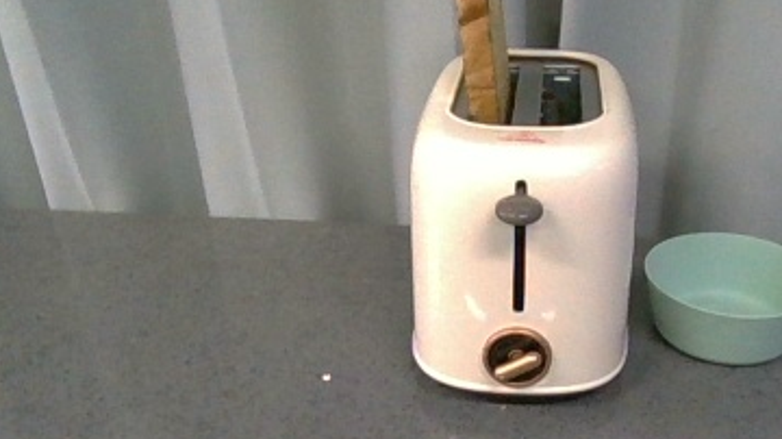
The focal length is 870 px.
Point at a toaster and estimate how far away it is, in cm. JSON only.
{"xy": [522, 205], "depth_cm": 43.5}
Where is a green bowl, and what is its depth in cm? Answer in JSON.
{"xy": [735, 296], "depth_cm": 64.8}
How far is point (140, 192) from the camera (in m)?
0.784
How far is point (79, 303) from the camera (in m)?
0.644
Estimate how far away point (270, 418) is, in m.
0.521
